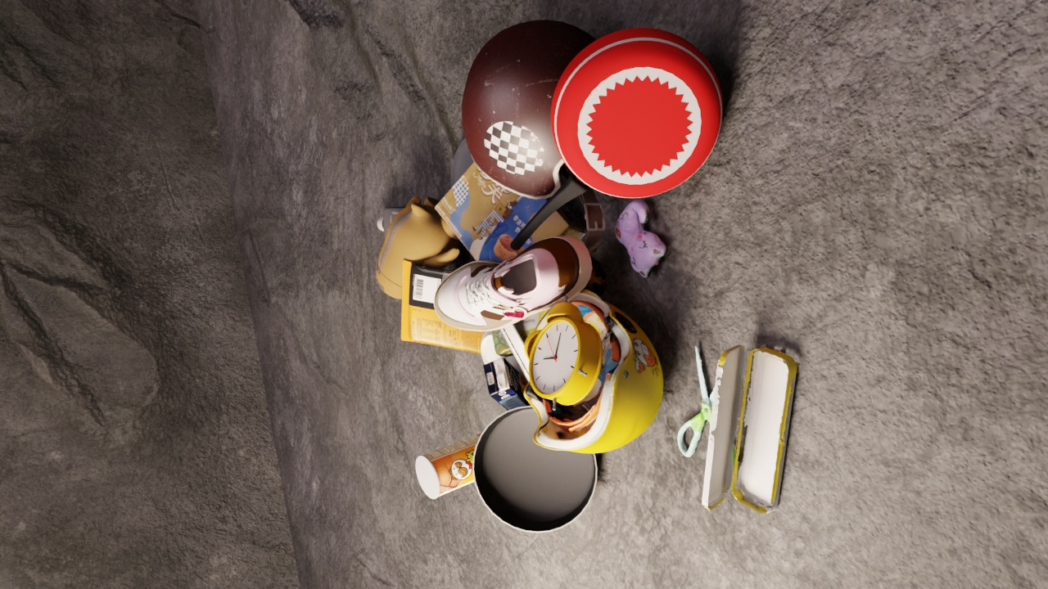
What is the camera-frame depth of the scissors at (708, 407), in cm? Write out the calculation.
Edge pixels: (701, 350), (680, 452)
Real size across the line of sight ≈ 13.8 cm
Size in the image = √((701 − 680)² + (452 − 350)²) = 104 px
Focal length ≈ 750 px
Depth = focal length × real size / size in the image = 750 × 13.8 / 104 = 99.5 cm
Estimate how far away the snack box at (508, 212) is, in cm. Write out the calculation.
Edge pixels: (449, 189), (583, 236)
Real size across the line of sight ≈ 22.7 cm
Size in the image = √((583 − 449)² + (236 − 189)²) = 142 px
Depth = focal length × real size / size in the image = 750 × 22.7 / 142 = 119.9 cm
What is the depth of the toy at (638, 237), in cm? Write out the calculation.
Edge pixels: (627, 204), (656, 266)
Real size across the line of sight ≈ 9.5 cm
Size in the image = √((656 − 627)² + (266 − 204)²) = 68 px
Depth = focal length × real size / size in the image = 750 × 9.5 / 68 = 104.8 cm
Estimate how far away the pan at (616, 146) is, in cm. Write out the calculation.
Edge pixels: (689, 42), (513, 247)
Real size across the line of sight ≈ 34.2 cm
Size in the image = √((689 − 513)² + (247 − 42)²) = 270 px
Depth = focal length × real size / size in the image = 750 × 34.2 / 270 = 95.0 cm
